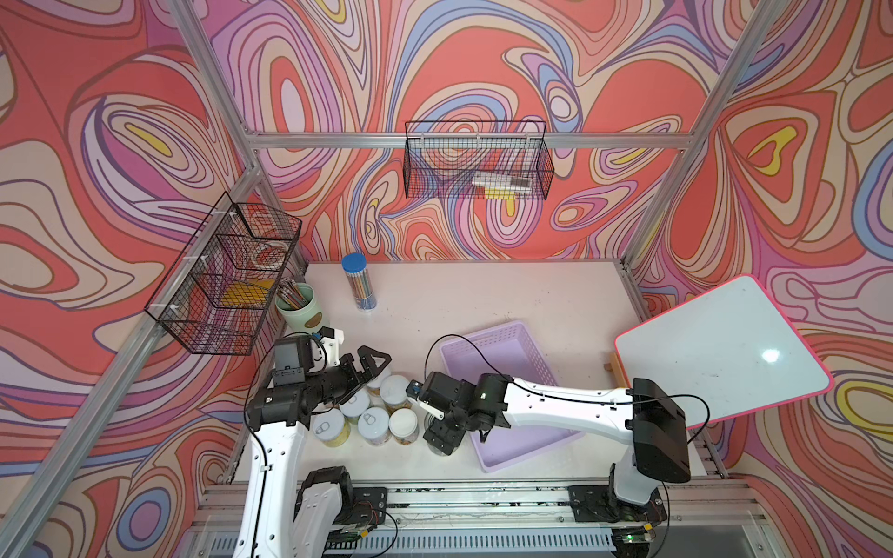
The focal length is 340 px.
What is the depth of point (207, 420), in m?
0.79
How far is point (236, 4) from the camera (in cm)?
70.3
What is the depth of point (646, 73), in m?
0.81
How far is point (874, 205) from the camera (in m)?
0.54
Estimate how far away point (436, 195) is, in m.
1.07
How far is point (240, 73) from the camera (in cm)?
79.7
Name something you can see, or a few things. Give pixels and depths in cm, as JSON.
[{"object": "items in back basket", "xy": [497, 185], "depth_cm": 92.2}, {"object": "yellow item in left basket", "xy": [249, 293], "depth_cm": 72.7}, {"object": "clear tube blue lid", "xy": [355, 264], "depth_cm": 95.0}]
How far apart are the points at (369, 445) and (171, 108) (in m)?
0.84
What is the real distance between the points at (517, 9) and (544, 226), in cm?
59.8
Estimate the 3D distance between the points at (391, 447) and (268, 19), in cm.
99.5
